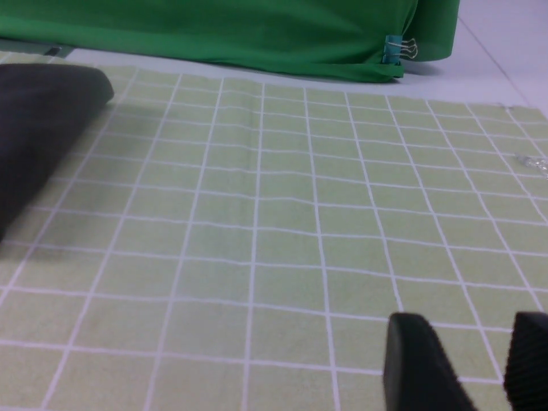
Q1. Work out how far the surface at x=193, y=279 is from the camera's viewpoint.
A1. approximately 33.6 cm

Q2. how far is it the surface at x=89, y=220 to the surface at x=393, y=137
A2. approximately 31.4 cm

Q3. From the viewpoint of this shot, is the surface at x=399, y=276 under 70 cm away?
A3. yes

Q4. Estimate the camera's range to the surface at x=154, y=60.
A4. approximately 62.9 cm

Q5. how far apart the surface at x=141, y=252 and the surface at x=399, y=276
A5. approximately 17.9 cm

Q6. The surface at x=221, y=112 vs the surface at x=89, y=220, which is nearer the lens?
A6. the surface at x=89, y=220

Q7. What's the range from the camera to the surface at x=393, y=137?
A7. approximately 53.6 cm

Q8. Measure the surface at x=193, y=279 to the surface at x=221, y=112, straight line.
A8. approximately 24.7 cm

